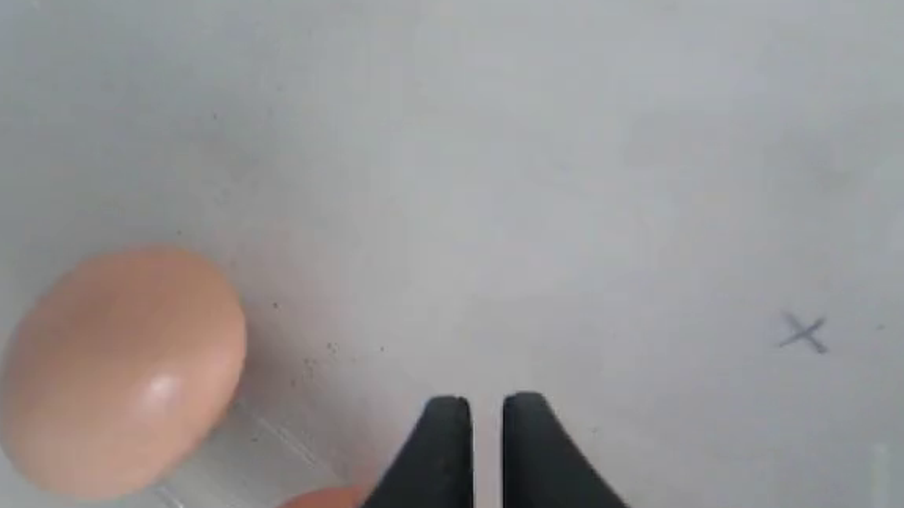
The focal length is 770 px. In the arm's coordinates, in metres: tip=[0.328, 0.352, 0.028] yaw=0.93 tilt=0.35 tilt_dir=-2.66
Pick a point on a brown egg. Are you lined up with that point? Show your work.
Brown egg: at (123, 362)
Going straight down, the gripper lands at: (545, 358)
Gap right in the picture ≈ -0.074 m
Gap up in the picture ≈ 0.002 m
Picture right, in the arm's axes = (cos(yaw), sin(yaw)) = (cos(0.93), sin(0.93)) = (0.598, 0.802)
Picture up, in the arm's axes = (-sin(yaw), cos(yaw)) = (-0.802, 0.598)
Move = gap right · picture right + gap up · picture up = -0.074 · (0.598, 0.802) + 0.002 · (-0.802, 0.598) = (-0.046, -0.058) m
Goal = tip + move = (0.328, 0.352) + (-0.046, -0.058) = (0.282, 0.294) m
Distance to move = √((-0.046)² + (-0.058)²) = 0.074 m
Lined up (within 0.02 m)? 0.074 ≥ 0.02, so no
